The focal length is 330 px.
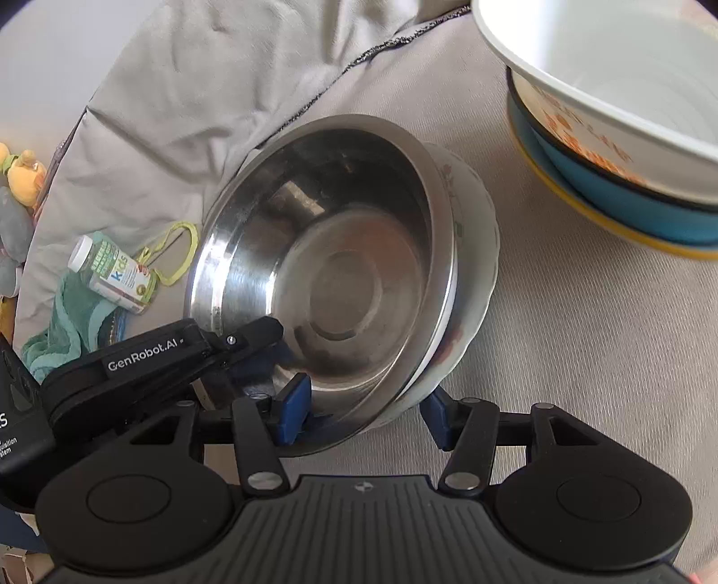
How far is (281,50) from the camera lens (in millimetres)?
351

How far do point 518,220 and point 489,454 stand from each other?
151 mm

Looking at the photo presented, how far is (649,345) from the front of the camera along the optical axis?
0.117 metres

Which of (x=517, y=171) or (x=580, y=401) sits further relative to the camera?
(x=517, y=171)

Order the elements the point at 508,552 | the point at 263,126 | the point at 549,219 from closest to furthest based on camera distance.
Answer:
1. the point at 508,552
2. the point at 549,219
3. the point at 263,126

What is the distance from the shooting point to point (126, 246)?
0.558 metres

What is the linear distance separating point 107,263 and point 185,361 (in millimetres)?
412

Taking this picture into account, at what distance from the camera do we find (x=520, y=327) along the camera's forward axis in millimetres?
159

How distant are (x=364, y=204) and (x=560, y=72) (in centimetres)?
13.5

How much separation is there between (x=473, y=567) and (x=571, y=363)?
134mm

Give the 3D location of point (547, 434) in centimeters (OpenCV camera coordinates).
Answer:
(4.5, 3.2, 6.8)

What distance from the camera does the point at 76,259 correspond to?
0.365 metres

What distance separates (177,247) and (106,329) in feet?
0.682

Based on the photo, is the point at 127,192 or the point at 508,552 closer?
the point at 508,552

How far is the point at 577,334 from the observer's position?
141mm

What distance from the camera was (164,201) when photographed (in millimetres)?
520

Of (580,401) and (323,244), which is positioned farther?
(323,244)

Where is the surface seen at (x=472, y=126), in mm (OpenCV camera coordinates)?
(82, -133, 218)

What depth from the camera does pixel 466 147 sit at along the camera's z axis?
0.214 meters

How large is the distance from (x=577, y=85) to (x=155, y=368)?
9.88 inches

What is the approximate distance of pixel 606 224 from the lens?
0.339ft

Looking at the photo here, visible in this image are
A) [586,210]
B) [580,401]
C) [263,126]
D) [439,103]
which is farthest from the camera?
[263,126]

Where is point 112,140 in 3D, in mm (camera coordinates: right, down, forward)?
(-416, -271, 390)
